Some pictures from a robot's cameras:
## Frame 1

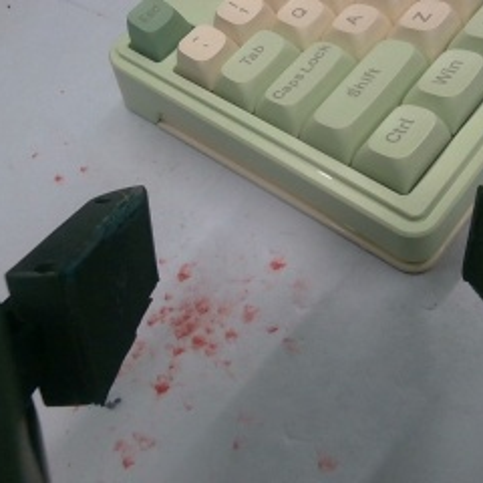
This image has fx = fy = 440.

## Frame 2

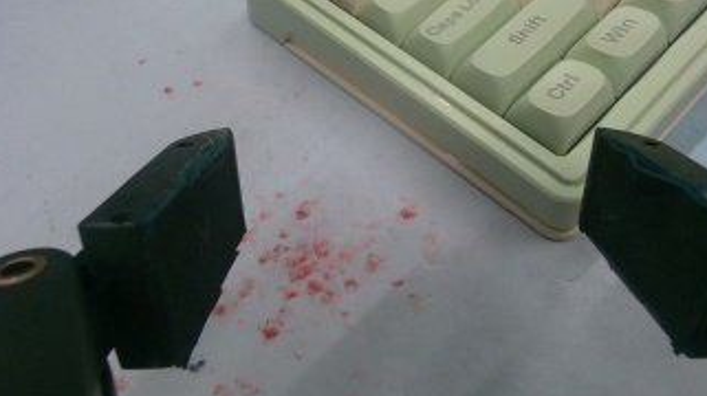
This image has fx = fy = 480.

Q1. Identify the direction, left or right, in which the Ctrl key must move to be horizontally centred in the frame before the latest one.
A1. left

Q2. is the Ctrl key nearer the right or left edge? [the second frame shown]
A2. right

